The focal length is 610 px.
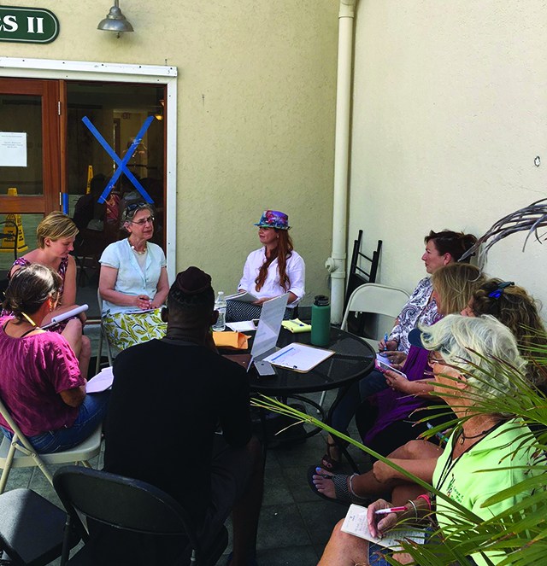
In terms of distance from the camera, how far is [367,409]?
3277 millimetres

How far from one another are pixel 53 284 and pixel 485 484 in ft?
6.60

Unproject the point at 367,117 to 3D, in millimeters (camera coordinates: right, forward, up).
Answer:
(864, 5574, 1517)

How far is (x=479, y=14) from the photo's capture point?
3654 millimetres

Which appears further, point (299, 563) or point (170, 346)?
point (299, 563)

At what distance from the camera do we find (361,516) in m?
2.08

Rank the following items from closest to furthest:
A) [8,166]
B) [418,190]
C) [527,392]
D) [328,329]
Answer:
1. [527,392]
2. [328,329]
3. [418,190]
4. [8,166]

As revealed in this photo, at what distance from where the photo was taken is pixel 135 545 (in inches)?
79.7

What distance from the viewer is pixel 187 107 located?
569 centimetres

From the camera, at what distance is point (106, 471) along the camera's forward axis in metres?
2.05

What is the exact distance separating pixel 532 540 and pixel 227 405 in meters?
1.43

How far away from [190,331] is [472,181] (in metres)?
2.34

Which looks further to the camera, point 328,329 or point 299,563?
point 328,329

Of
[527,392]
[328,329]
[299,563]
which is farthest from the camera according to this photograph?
[328,329]

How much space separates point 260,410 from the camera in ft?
11.0

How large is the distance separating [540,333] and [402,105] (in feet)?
11.2

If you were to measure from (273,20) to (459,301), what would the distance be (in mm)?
3794

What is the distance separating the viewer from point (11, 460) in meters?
2.63

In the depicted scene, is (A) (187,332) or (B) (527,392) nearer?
(B) (527,392)

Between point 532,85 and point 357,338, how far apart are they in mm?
1661

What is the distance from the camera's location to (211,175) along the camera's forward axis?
5867mm

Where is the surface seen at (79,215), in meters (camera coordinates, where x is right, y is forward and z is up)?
(-1.84, 5.79, 0.64)

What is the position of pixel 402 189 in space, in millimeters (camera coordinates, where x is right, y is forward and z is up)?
(1023, 4844, 747)
